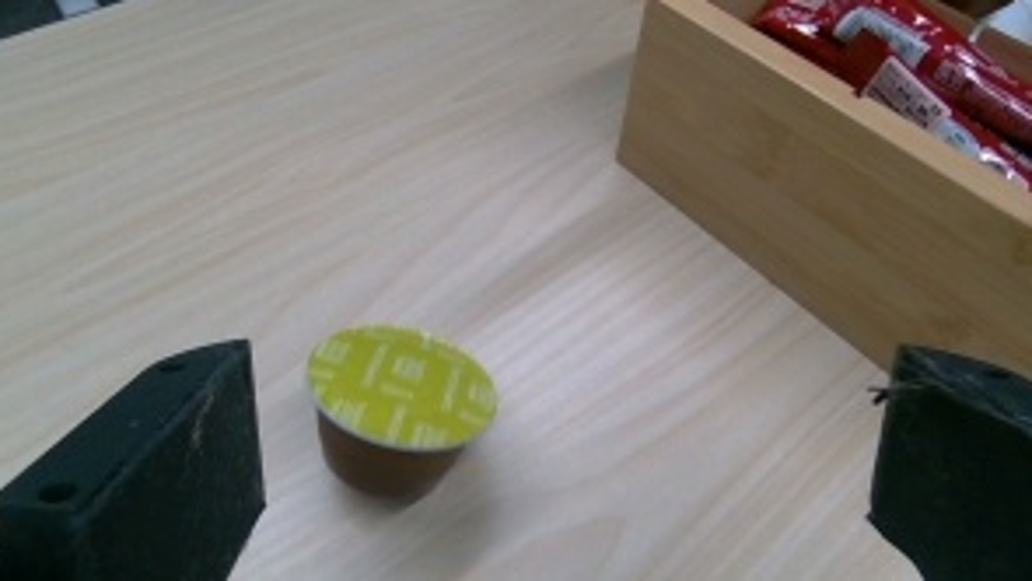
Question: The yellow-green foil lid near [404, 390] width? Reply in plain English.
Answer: The physical width of the yellow-green foil lid near [404, 390] comes out to 4.9 centimetres.

